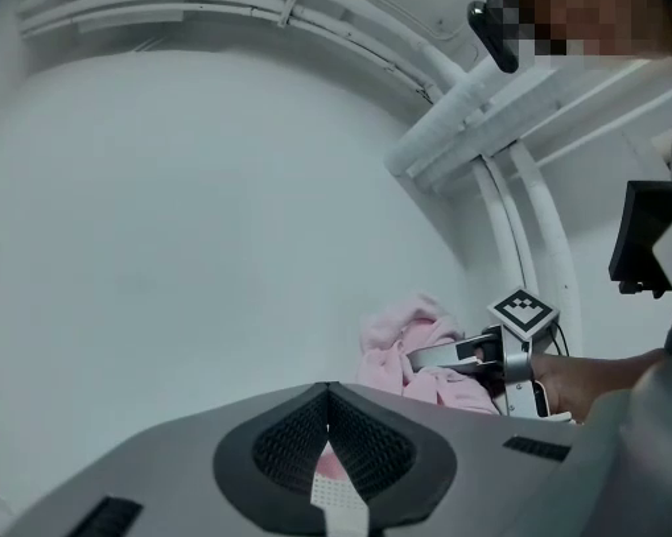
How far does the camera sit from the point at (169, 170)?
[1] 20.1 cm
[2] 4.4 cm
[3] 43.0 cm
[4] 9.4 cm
[3] 43.0 cm
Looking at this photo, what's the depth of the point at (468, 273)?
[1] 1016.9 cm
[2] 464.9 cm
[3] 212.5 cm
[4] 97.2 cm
[4] 97.2 cm
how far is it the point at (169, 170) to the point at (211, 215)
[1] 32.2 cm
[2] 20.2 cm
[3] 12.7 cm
[2] 20.2 cm
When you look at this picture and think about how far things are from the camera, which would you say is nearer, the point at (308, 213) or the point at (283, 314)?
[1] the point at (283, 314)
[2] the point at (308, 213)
[1] the point at (283, 314)
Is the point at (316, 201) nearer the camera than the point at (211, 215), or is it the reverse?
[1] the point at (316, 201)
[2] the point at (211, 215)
[2] the point at (211, 215)
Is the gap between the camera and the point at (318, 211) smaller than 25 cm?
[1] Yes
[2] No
[2] No
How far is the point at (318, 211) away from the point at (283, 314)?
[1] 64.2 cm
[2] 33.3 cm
[2] 33.3 cm
